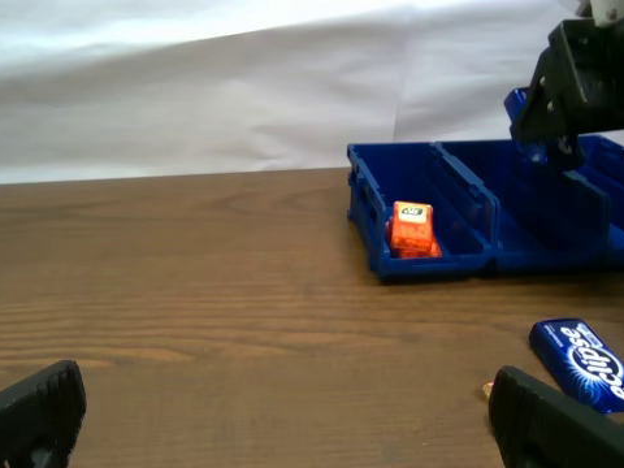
Relative to the gripper, how far over to the left or right is the blue mint box located at [594, 378], in inches? Positive means right.
Answer: 7.7
From the fingertips, how far forward (along the gripper axis) is the blue mint box located at [594, 378], in inches?
Answer: 5.5
